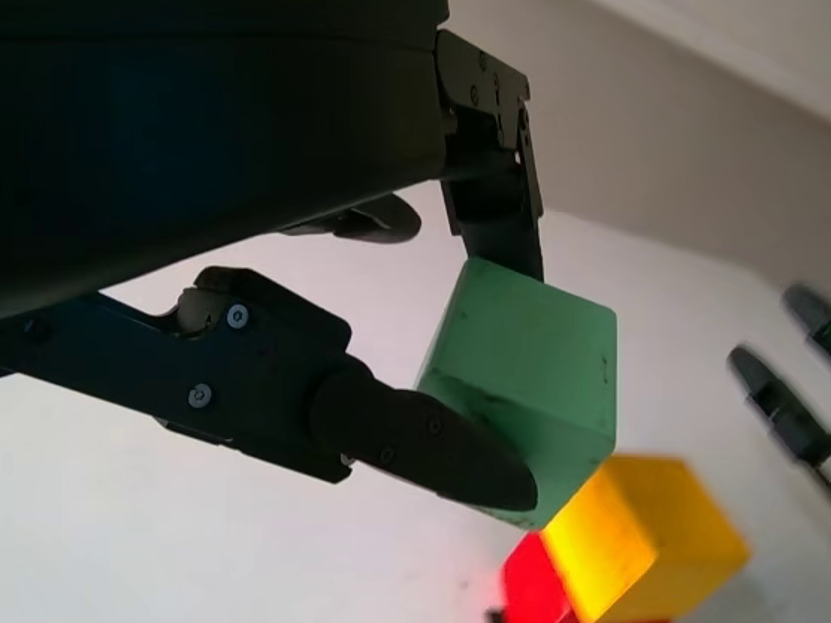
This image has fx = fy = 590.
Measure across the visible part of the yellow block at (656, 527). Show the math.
True size ≈ 6.5 cm
Edge pixels: (567, 596), (706, 490)
Size in the image = √((706 − 567)² + (596 − 490)²) = 175 px
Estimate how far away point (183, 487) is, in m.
0.245
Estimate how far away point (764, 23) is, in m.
0.531
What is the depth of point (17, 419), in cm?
24.0
